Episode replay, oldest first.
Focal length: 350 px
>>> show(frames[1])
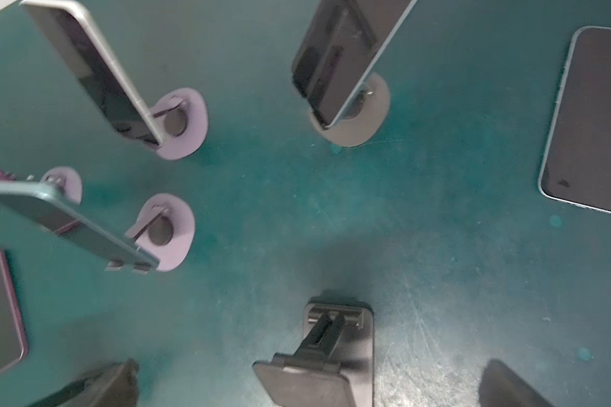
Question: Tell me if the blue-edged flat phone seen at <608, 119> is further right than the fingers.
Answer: yes

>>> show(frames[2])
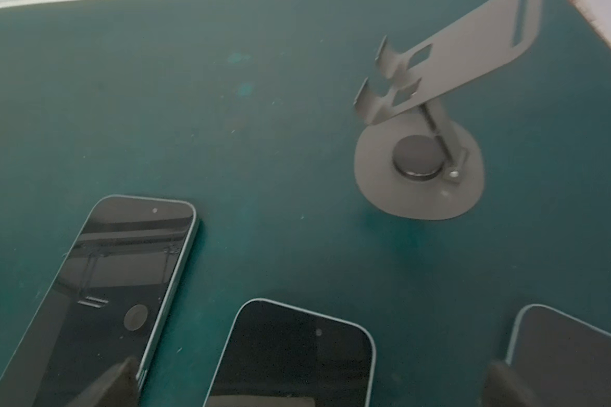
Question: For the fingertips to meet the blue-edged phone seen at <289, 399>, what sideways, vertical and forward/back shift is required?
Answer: left 0.7 cm, then down 6.8 cm, then forward 4.1 cm

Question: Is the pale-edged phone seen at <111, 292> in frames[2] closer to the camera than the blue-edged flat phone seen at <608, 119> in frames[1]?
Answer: yes

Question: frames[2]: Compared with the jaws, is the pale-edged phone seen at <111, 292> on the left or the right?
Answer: left

